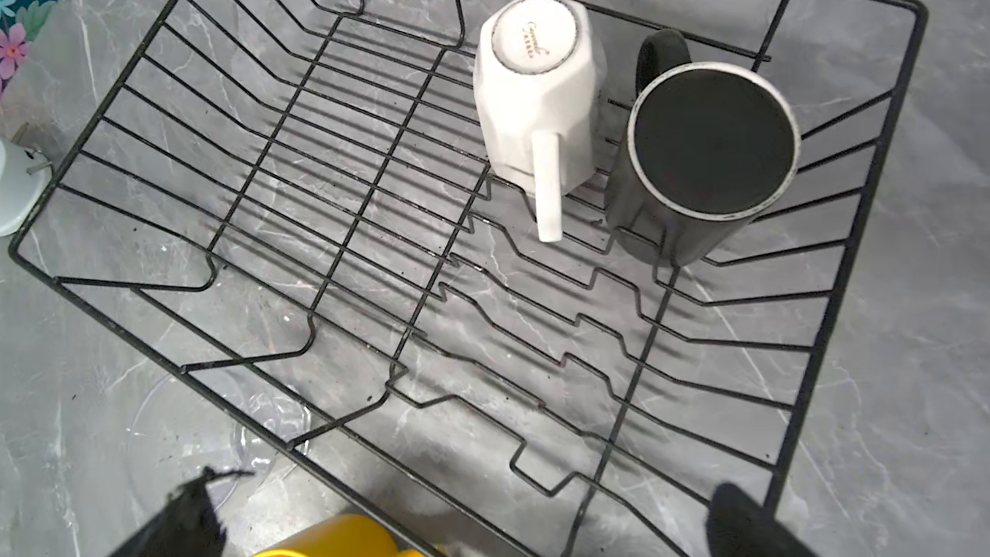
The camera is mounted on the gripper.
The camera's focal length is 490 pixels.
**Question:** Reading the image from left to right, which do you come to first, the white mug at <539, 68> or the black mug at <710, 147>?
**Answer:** The white mug.

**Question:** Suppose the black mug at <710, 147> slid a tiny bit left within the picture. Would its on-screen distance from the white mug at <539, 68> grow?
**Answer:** No.

